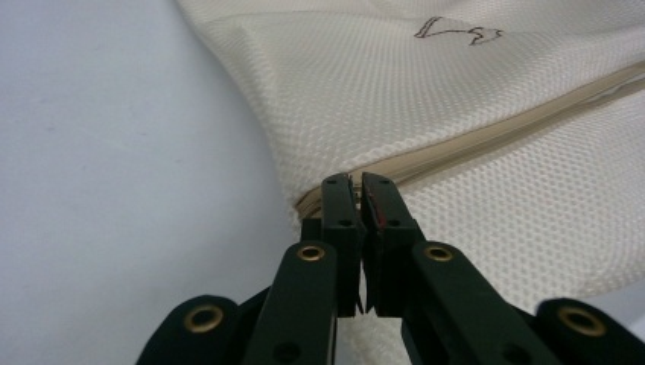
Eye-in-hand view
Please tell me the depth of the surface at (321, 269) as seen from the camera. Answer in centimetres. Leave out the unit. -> 6.7
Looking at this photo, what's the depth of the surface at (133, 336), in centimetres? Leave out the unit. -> 14.8
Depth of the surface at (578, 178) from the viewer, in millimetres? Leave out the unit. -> 184
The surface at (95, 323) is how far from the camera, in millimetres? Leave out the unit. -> 149
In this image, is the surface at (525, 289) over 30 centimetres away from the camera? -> no
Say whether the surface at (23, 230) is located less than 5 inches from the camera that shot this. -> no
